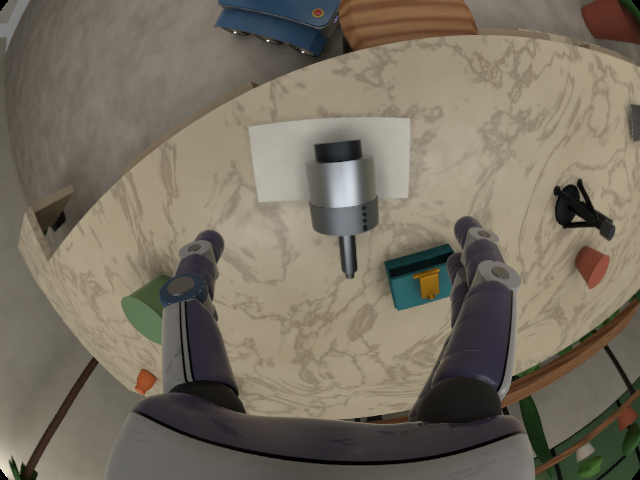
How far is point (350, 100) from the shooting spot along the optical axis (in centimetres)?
33.1

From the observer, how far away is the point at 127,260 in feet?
1.760

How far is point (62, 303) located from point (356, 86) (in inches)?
73.72

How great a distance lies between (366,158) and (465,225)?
0.211 metres

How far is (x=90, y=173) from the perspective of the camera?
1.330m

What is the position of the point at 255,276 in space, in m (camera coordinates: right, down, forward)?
(-0.143, 0.081, 0.507)

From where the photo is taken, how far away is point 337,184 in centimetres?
29.3

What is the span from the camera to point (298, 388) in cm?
74.1

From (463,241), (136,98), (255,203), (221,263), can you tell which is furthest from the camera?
(136,98)

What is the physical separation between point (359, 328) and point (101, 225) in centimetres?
79.3

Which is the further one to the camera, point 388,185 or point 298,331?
point 298,331

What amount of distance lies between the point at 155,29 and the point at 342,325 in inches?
77.31

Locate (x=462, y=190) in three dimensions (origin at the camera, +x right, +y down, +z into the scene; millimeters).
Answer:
(264, -92, 379)

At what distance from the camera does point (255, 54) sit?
961mm

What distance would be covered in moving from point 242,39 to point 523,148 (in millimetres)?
1364

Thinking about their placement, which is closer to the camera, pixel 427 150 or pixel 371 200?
pixel 371 200

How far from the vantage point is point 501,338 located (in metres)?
0.041

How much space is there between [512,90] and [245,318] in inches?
31.30

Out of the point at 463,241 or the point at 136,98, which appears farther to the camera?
the point at 136,98

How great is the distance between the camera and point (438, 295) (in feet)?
1.367

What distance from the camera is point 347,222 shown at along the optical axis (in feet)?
1.023

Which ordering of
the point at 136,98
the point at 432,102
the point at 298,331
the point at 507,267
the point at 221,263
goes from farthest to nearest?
the point at 136,98
the point at 298,331
the point at 221,263
the point at 432,102
the point at 507,267

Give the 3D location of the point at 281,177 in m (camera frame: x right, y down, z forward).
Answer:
(-0.066, -0.108, 0.396)
